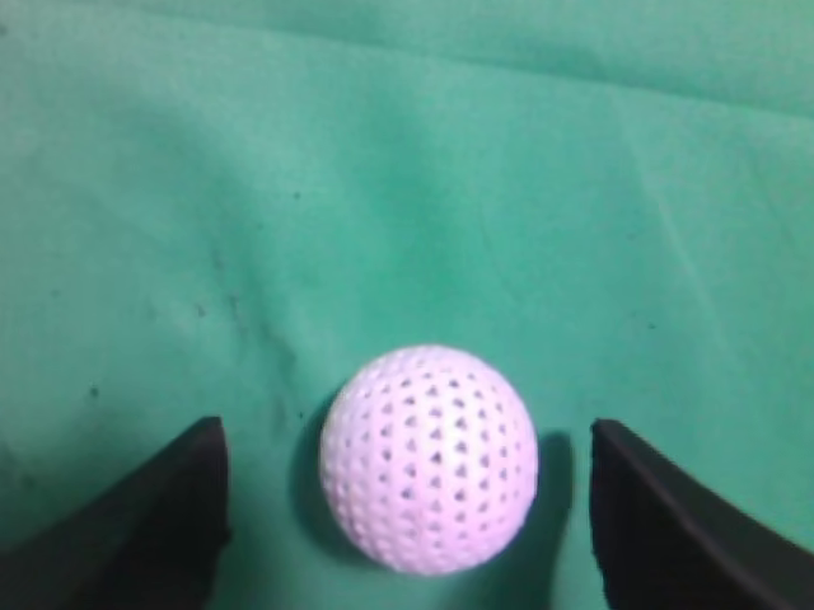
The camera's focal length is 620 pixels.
- In this image, how far are the gripper's fingertips from the white dimpled ball located at (429,459) in mm? Tell me briefly.
- 20mm, roughly.
